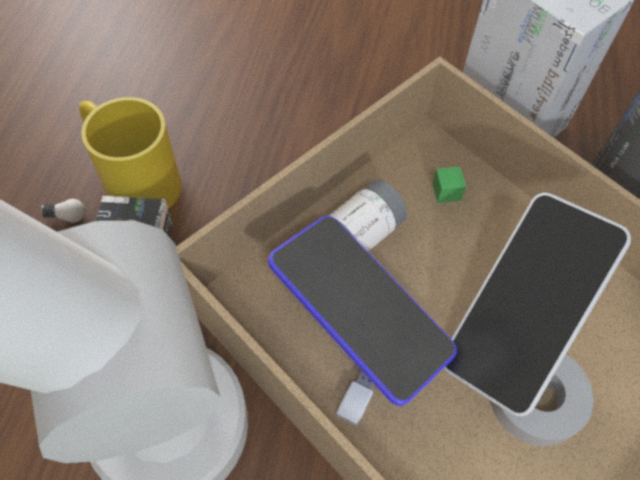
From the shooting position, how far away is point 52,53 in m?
0.673

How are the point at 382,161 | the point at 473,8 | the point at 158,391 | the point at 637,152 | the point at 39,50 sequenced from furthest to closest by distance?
the point at 473,8, the point at 39,50, the point at 382,161, the point at 637,152, the point at 158,391

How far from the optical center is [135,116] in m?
0.552

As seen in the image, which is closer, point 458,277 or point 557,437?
point 557,437

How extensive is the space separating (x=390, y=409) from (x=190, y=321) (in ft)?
0.721

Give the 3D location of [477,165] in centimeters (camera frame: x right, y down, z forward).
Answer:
(14.7, -7.0, 60.8)

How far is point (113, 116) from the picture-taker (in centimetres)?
54.5

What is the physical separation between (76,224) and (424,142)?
1.072 feet

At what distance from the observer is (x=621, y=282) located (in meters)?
0.549

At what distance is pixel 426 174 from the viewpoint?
0.602 meters

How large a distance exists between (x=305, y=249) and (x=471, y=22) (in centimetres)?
37.3

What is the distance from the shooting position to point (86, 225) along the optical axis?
32.2cm

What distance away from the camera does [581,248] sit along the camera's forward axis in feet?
1.528

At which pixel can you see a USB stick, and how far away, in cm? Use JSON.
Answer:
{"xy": [355, 400], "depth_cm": 48.4}

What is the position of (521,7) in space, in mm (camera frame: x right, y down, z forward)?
(159, -184, 514)

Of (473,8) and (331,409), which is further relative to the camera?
(473,8)

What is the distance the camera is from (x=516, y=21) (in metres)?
0.526

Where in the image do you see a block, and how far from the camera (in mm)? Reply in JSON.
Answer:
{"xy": [449, 184], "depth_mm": 570}

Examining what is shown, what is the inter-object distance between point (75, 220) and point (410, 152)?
30.8 cm
